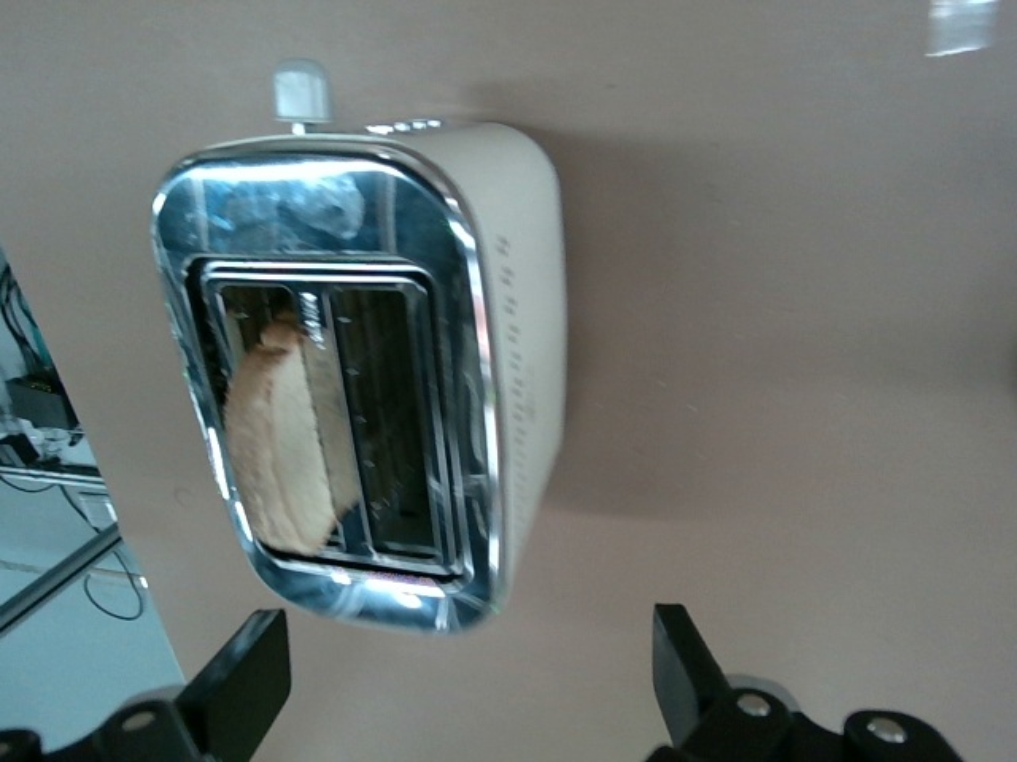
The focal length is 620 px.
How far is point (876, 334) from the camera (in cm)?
38.3
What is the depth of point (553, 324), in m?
0.361
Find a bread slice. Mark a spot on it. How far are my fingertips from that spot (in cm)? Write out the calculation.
Where the fingertips would meet: pixel (474, 620), depth ~ 16.4 cm
Bread slice: pixel (288, 419), depth ~ 25.5 cm
Forward = object depth - fingertip depth = 25.5 - 16.4 = 9.1 cm
Right of the fingertips ~ -8.3 cm
Down from the fingertips ~ -4.9 cm
Straight-line distance = sqrt(forward**2 + right**2 + down**2) = sqrt(9.1**2 + (-8.3)**2 + (-4.9)**2) = 13.3 cm
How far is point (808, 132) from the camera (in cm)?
34.5
